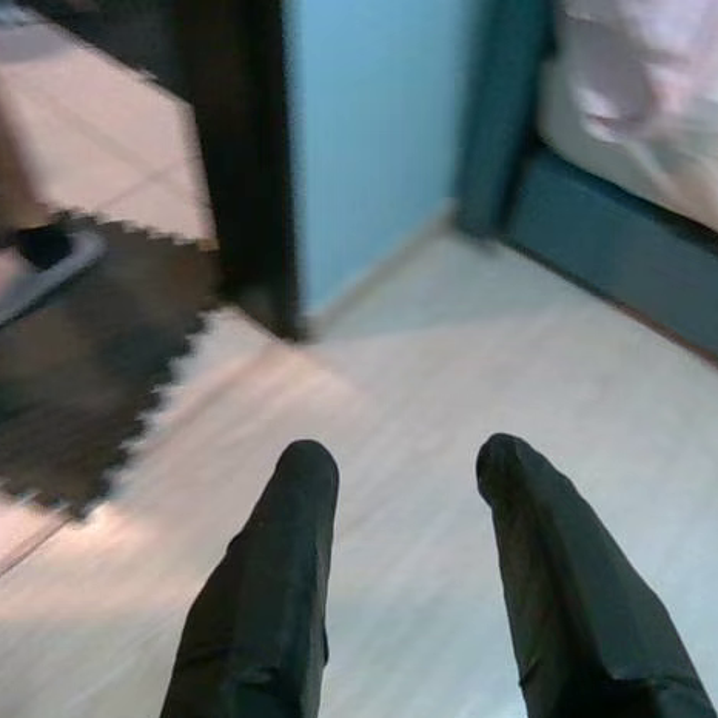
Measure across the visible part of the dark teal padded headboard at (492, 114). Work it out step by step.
True size ≈ 11.1 cm
Endpoints: (468, 110), (535, 121)
Size in the image = √((535 - 468)² + (121 - 110)²) = 68 px
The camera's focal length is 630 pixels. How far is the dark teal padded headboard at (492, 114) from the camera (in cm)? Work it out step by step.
Depth = focal length · true size / size in the image = 630 · 11.1 / 68 = 102.8 cm
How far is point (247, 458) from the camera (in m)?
0.91
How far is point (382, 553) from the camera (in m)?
0.85
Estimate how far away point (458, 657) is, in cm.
77.5
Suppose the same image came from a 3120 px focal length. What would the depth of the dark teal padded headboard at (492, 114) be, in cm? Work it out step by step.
Depth = focal length · true size / size in the image = 3120 · 11.1 / 68 = 509.3 cm
